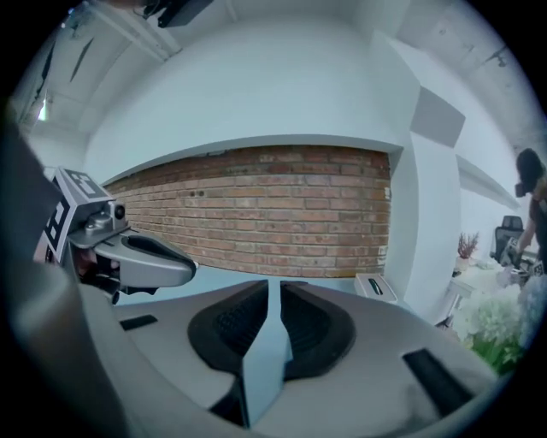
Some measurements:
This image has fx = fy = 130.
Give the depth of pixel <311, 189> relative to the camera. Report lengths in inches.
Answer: 23.8 in
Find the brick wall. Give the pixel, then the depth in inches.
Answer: <255, 205>, 25.5 in
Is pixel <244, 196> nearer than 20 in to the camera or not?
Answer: no
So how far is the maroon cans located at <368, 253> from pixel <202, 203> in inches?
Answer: no maroon cans in this image
